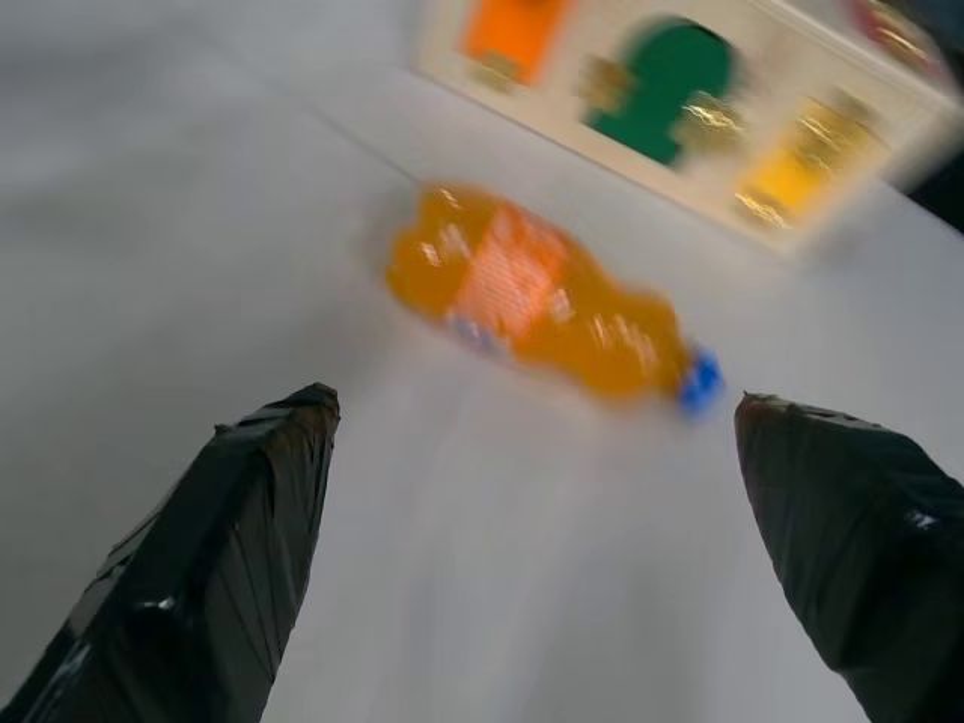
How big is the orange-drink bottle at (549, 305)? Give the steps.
True size ≈ 14.3 cm
Edge pixels: (408, 227), (711, 395)
Size in pixels = √((711 - 408)² + (395 - 227)²) = 346 px
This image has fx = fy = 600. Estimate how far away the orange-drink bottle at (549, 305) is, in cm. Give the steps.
Depth = focal length × true size / size in pixels = 600 × 14.3 / 346 = 24.8 cm
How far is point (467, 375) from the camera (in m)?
0.22
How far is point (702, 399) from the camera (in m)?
0.25
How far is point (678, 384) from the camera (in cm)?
24.8
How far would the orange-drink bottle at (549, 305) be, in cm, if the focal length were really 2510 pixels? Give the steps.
Depth = focal length × true size / size in pixels = 2510 × 14.3 / 346 = 103.7 cm
